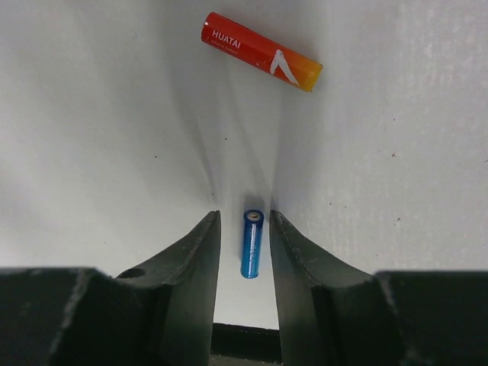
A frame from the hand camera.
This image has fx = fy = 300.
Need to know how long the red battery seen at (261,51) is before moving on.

4.2 cm.

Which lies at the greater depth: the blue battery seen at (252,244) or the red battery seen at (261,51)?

The blue battery.

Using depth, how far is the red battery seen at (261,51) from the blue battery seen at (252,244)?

9.3 cm.

